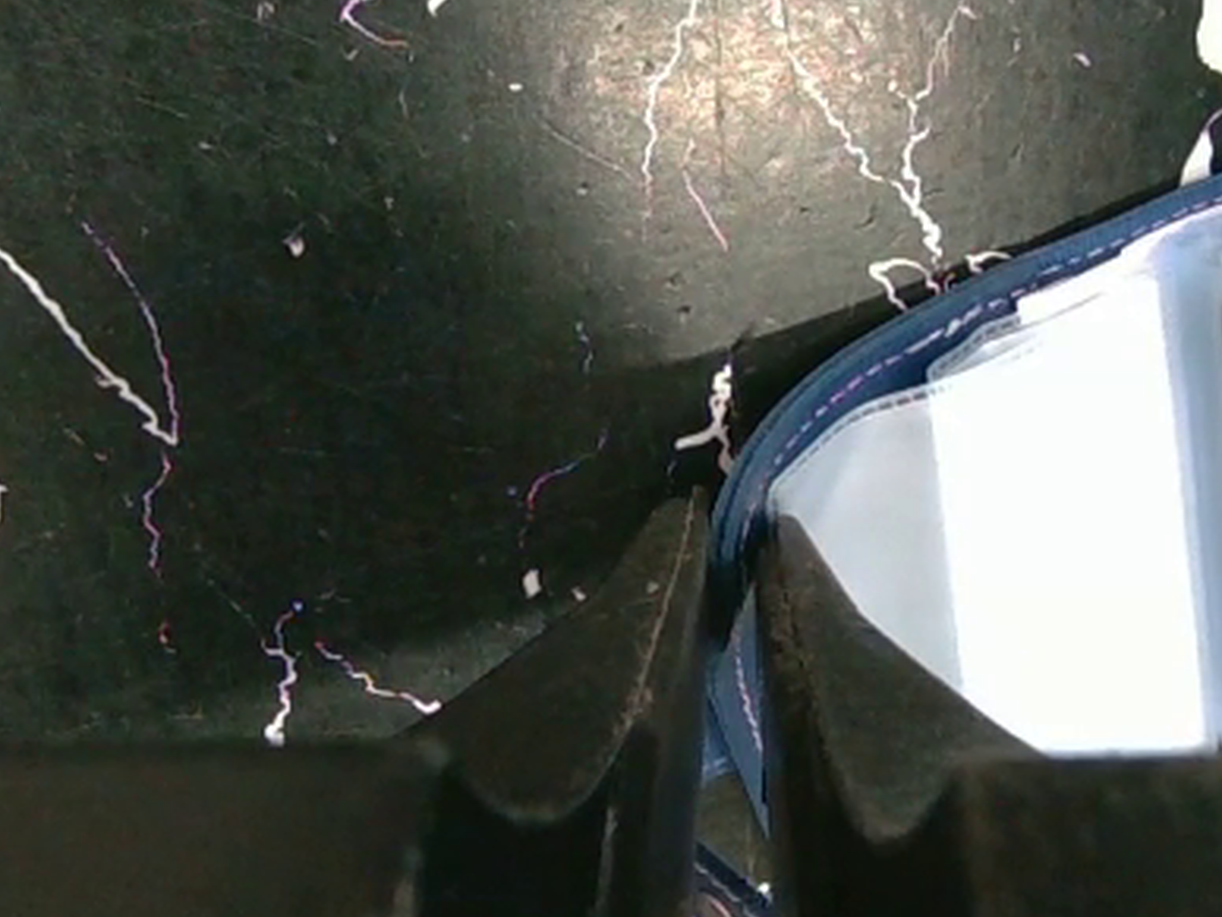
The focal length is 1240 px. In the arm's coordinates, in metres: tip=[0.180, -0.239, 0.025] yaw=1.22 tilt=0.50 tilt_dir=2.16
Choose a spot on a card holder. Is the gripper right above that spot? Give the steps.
Card holder: at (1141, 483)
Going straight down, the gripper lands at: (706, 491)
Offset right in the image ≈ 0.059 m
Offset up in the image ≈ -0.004 m
Image right, in the arm's axes = (cos(yaw), sin(yaw)) = (cos(1.22), sin(1.22)) = (0.344, 0.939)
Image up, in the arm's axes = (-sin(yaw), cos(yaw)) = (-0.939, 0.344)
Move = offset right · image right + offset up · image up = 0.059 · (0.344, 0.939) + (-0.004) · (-0.939, 0.344) = (0.024, 0.054) m
Target = tip + move = (0.180, -0.239) + (0.024, 0.054) = (0.204, -0.185) m
Distance to move = √(0.024² + 0.054²) = 0.059 m
Lined up (within 0.02 m)? 0.059 ≥ 0.02, so no
